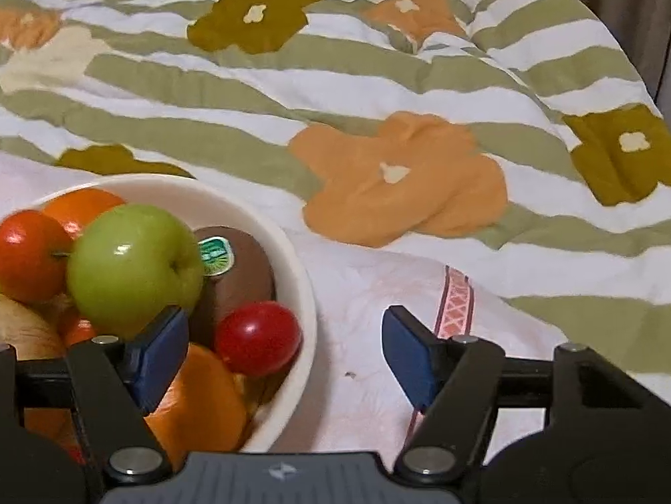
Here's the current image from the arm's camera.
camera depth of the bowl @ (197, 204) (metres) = 0.27
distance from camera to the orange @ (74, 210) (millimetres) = 231
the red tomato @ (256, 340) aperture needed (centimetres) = 3
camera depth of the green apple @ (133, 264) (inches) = 7
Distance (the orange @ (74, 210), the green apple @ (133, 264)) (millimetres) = 77
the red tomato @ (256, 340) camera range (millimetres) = 182
